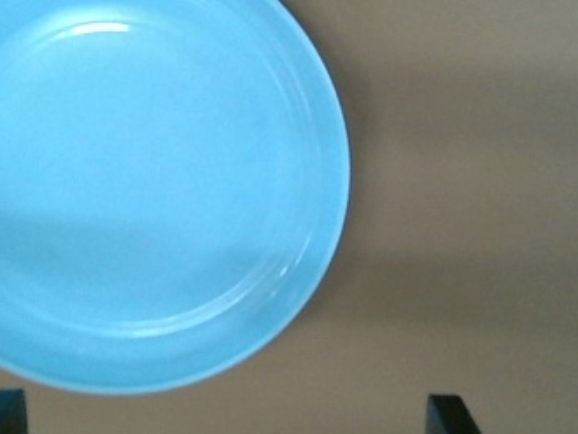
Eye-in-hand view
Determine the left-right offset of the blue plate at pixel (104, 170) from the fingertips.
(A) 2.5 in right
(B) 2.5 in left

B

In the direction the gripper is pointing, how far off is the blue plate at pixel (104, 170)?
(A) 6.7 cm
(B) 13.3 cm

B

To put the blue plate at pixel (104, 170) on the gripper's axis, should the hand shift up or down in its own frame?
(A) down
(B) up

B

